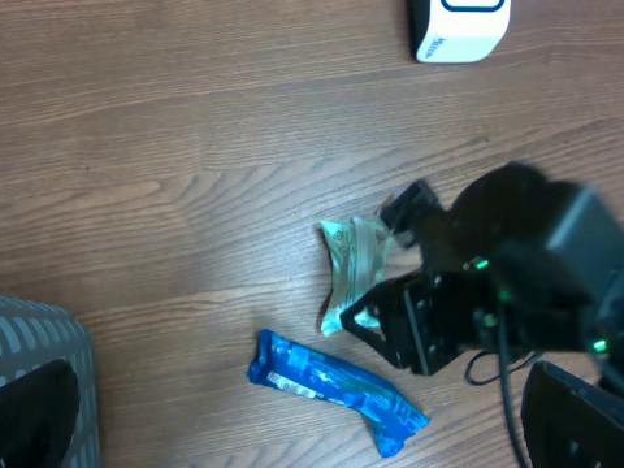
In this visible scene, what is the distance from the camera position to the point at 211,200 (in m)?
0.446

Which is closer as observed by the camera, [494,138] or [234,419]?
[234,419]

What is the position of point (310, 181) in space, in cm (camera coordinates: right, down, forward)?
(-0.3, -5.8, 46.4)

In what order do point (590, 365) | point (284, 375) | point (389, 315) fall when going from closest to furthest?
1. point (389, 315)
2. point (284, 375)
3. point (590, 365)

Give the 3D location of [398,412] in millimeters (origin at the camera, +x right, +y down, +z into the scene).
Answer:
(83, 172, 407)

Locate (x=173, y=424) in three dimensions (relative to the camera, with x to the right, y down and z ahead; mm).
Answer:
(-137, 189, 411)

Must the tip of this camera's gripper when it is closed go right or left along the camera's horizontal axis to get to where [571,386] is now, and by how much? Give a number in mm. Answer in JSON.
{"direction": "right", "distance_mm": 52}

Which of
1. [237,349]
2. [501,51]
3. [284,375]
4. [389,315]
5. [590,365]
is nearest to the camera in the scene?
[389,315]

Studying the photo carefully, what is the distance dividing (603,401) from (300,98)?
0.446 metres

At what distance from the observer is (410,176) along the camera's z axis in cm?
48.2

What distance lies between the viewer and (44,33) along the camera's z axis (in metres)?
0.444

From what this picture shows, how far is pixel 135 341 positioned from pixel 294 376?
0.163 m

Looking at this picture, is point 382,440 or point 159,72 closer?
point 382,440

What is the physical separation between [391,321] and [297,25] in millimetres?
360

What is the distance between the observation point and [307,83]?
479 mm

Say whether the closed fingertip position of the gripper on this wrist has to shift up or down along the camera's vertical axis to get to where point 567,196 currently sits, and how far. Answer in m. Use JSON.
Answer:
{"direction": "up", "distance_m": 0.050}

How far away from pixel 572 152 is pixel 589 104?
0.069 metres

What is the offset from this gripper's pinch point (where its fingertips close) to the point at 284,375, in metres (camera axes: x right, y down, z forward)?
(-0.022, 0.100, 0.304)

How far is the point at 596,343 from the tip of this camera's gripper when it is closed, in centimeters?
18.5

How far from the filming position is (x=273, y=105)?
1.542 ft

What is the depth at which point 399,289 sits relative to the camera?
0.987 ft

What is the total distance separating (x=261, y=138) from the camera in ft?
1.519

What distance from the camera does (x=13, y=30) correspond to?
1.442 ft

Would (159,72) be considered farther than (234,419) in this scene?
Yes

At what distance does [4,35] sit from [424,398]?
0.595 metres

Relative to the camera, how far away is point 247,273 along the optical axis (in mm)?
441

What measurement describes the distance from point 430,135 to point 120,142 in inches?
13.59
